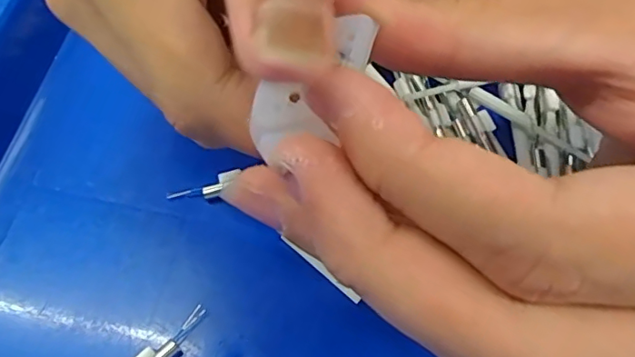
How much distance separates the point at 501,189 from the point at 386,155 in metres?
0.02

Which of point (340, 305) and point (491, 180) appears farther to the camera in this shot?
point (340, 305)

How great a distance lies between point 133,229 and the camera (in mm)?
185

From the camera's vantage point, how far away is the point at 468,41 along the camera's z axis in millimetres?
109

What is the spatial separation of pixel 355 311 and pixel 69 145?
0.401 ft

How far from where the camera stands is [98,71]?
0.662 feet

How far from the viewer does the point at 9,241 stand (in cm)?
18.0

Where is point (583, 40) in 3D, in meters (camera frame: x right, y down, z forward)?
(0.052, -0.027, 0.109)

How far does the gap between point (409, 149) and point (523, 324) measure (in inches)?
1.33

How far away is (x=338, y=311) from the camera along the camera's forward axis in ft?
0.58

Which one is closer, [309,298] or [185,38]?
[185,38]

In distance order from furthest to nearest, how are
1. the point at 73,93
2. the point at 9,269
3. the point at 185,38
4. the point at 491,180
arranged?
the point at 73,93
the point at 9,269
the point at 185,38
the point at 491,180

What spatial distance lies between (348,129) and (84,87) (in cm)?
14.9

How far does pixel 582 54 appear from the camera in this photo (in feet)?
0.36

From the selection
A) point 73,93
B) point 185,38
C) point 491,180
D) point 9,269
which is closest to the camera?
point 491,180

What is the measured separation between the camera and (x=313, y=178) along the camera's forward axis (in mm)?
94

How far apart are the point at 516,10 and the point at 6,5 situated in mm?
183

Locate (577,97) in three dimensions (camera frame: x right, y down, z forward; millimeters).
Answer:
(55, -17, 118)

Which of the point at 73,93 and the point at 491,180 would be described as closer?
the point at 491,180

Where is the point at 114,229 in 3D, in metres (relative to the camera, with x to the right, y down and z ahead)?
(-0.073, 0.018, 0.185)

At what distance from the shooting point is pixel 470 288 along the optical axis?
0.09m

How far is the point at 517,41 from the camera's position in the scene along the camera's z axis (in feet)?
0.36

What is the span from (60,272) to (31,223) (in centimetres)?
2.2
